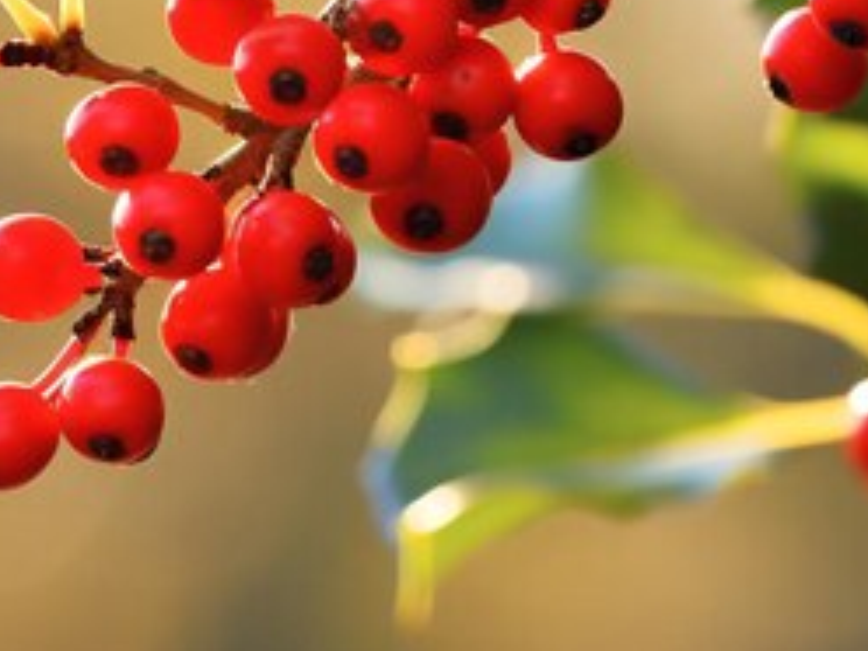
The range from the camera to the holly leaf at 544,439 is 13.1 inches.
Between the serrated leaf at 610,260 and the ripe red fruit at 435,201, the one closer to the camera is the ripe red fruit.
